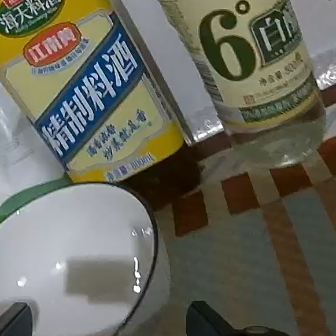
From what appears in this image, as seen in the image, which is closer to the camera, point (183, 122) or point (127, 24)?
point (127, 24)

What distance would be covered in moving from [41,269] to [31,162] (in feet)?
0.24

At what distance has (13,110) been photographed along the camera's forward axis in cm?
25.5

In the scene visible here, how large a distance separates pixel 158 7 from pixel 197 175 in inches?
4.27

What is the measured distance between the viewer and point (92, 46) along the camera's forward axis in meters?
0.21

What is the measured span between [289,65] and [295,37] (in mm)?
15

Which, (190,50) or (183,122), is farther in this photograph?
(183,122)

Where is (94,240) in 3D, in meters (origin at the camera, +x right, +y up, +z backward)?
(-0.037, -0.036, -0.213)

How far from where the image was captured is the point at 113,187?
7.75 inches

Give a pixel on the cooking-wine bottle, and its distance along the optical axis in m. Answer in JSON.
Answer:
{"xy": [56, 57], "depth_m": 0.209}

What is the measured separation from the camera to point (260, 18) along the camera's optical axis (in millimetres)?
198

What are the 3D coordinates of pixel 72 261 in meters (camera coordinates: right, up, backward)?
(-0.050, -0.049, -0.219)

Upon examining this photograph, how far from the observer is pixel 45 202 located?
223 millimetres

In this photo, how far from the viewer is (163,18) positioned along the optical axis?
0.860 feet

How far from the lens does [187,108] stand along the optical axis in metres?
0.30

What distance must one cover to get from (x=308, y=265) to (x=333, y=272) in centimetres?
1.3

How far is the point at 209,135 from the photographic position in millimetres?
308

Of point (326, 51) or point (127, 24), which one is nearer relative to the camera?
point (127, 24)
